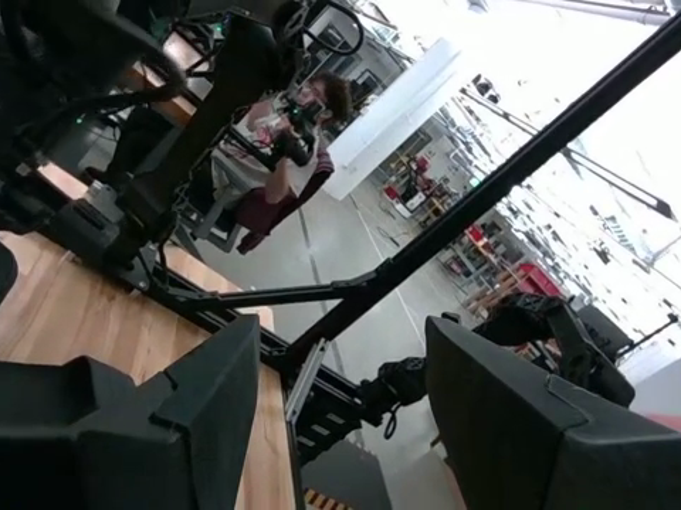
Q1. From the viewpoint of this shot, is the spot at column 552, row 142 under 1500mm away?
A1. Yep.

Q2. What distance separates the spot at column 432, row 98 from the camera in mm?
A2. From the lens, the spot at column 432, row 98 is about 5241mm away.

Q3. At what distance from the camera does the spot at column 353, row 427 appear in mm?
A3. From the lens, the spot at column 353, row 427 is about 960mm away.

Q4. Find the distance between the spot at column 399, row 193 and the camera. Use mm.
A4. Along the camera's viewing axis, the spot at column 399, row 193 is 5845mm out.

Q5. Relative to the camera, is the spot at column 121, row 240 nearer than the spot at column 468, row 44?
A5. Yep.

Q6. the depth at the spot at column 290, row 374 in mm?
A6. From the look of it, the spot at column 290, row 374 is 847mm from the camera.

